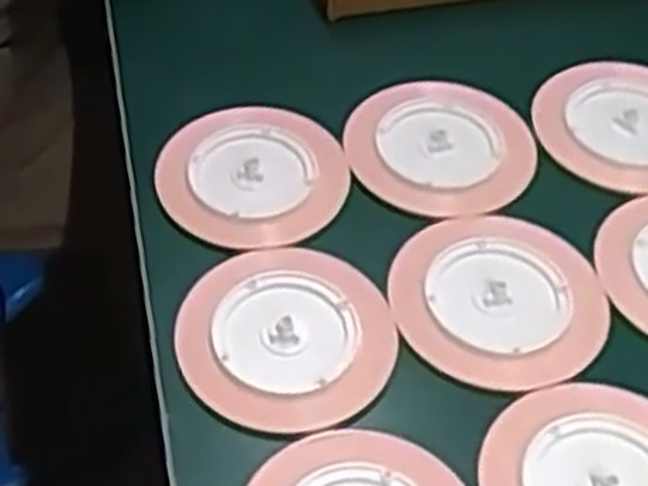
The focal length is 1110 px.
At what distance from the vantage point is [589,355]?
20.78 inches

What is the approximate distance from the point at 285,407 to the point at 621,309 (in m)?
0.169

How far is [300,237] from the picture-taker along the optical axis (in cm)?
57.1

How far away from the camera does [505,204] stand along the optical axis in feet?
1.944

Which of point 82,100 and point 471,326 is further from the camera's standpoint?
point 82,100

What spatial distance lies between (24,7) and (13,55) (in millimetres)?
56

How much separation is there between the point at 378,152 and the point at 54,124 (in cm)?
31.2

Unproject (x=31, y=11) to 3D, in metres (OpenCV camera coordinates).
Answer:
(-0.238, -0.188, 0.875)

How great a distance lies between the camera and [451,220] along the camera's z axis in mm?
581

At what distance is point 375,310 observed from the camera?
1.767ft

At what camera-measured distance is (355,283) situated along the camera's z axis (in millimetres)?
546

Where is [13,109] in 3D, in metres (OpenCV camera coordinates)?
(-0.237, -0.102, 0.824)

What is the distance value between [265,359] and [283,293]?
40 mm

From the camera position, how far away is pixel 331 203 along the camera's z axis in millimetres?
586

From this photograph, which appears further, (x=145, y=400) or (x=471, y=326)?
(x=145, y=400)

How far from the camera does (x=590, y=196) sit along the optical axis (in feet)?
1.958

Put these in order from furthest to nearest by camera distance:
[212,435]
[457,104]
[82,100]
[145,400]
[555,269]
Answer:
[145,400] > [82,100] > [457,104] > [555,269] > [212,435]

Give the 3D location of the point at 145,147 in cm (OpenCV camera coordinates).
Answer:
(-9.8, -5.3, 60.3)

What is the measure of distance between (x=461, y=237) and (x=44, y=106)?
39.0 cm

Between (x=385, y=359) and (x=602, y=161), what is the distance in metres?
0.184

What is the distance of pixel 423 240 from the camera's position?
1.870 feet

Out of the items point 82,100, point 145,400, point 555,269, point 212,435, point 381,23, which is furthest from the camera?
point 145,400
